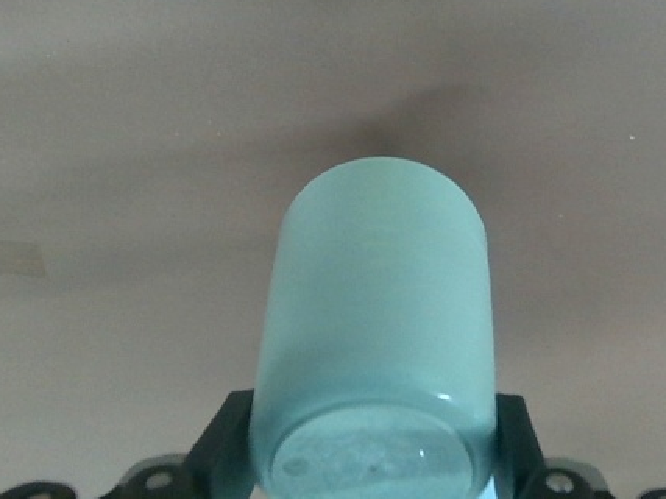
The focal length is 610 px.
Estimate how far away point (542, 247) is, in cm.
35.4
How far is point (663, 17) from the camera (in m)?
0.29
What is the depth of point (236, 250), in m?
0.35
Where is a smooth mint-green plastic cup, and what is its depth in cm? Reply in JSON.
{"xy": [373, 428], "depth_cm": 12.7}
